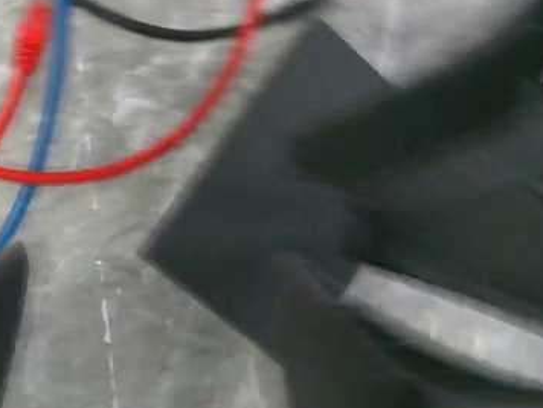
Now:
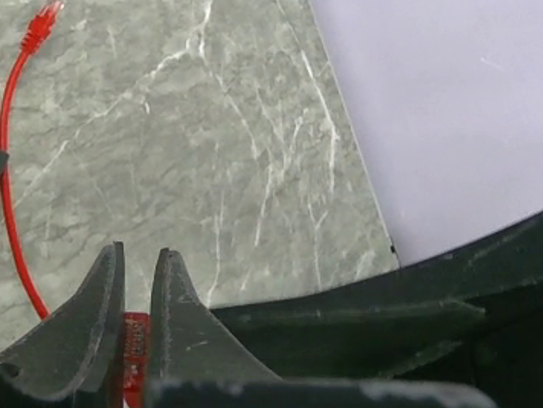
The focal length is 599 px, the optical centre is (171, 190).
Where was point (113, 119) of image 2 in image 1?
hidden
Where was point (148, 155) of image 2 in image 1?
out of view
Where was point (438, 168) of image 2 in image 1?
out of view
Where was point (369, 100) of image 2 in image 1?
out of view
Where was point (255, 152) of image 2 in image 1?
out of view
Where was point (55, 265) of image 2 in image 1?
hidden
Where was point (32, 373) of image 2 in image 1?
on the gripper
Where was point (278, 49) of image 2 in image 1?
out of view
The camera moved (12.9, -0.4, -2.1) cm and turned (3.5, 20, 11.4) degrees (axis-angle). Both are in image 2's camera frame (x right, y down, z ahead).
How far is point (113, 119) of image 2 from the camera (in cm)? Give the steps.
Match in image 1: hidden, so can't triangulate
Depth by eye ≈ 47.6 cm
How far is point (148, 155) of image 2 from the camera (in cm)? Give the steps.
Match in image 1: out of view, so can't triangulate
Depth by eye ≈ 48.9 cm
